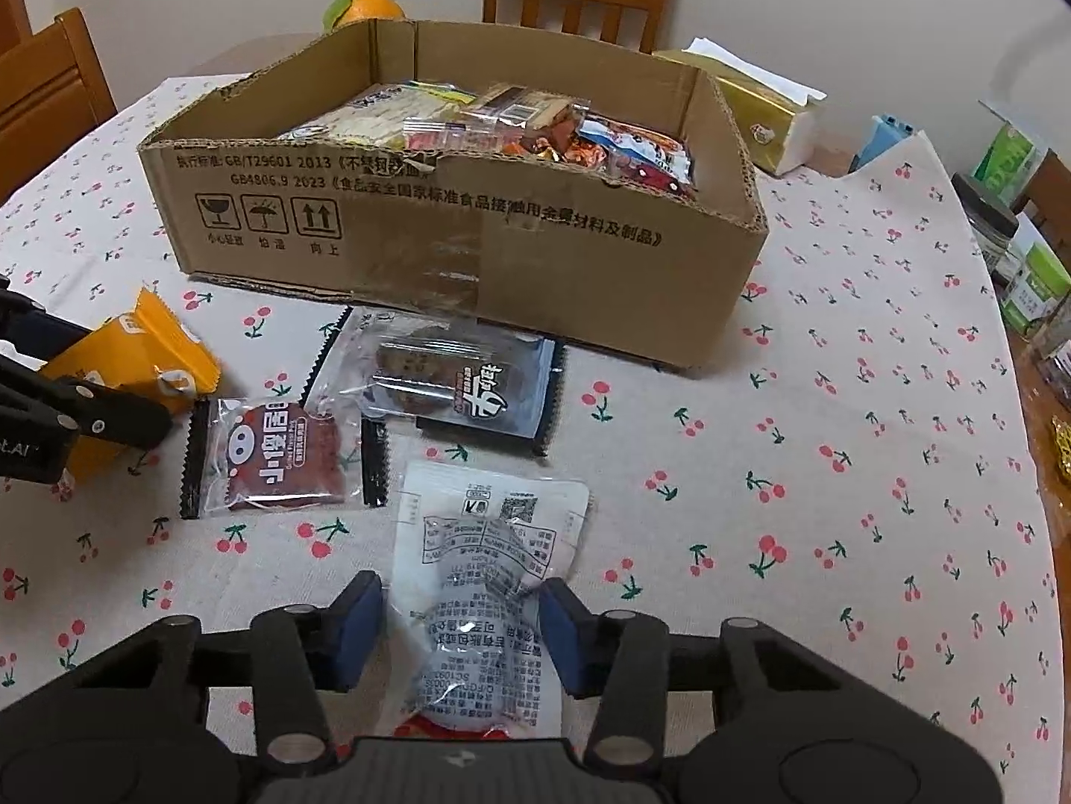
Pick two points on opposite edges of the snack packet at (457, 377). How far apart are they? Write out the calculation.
Real span ≈ 8.6 cm
Edge pixels: (331, 349), (556, 399)
Apparent span = sqrt((556 - 331)^2 + (399 - 349)^2) = 230 px
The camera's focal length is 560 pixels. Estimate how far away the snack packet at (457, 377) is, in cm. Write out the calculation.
Distance from the camera = focal length * real span / apparent span = 560 * 8.6 / 230 = 20.9 cm
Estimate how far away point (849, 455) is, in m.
0.199
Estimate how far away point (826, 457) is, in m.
0.197
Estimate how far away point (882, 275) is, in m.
0.280
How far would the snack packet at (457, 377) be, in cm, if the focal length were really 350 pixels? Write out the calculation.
Distance from the camera = focal length * real span / apparent span = 350 * 8.6 / 230 = 13.1 cm
